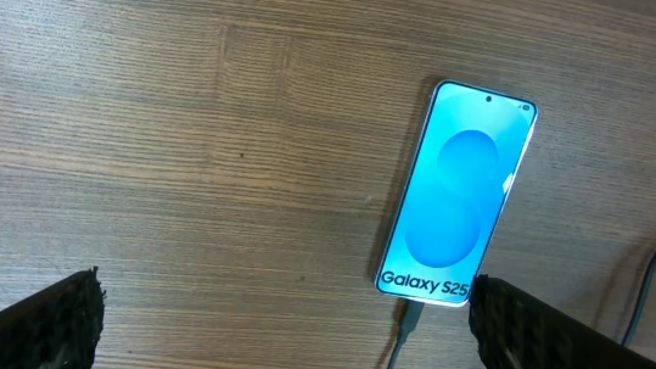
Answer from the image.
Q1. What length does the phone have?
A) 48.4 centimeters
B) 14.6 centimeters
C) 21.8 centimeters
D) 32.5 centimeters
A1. B)

